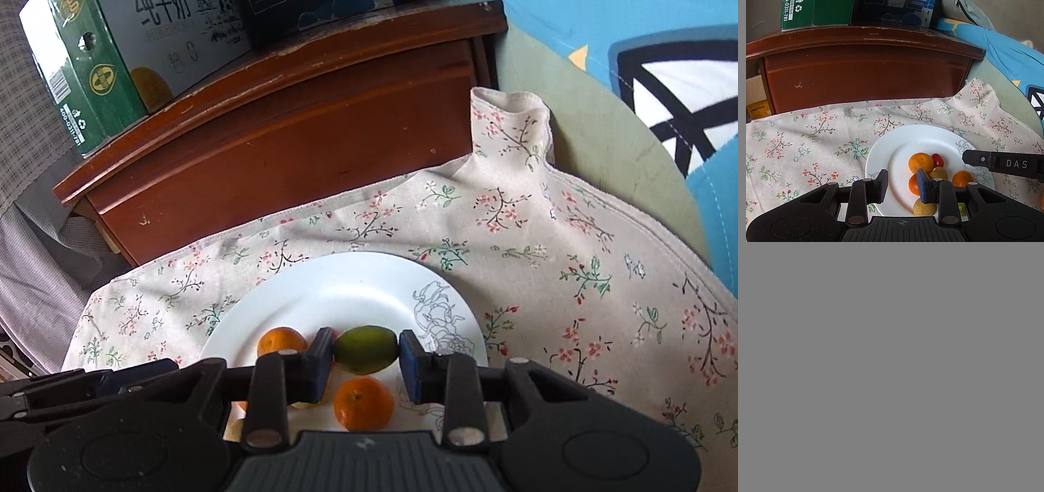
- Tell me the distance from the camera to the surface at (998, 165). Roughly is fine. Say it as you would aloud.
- Twelve centimetres
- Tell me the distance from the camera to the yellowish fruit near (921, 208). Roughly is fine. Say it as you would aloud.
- Sixteen centimetres
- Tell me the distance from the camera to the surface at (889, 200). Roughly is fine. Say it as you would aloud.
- Eighteen centimetres
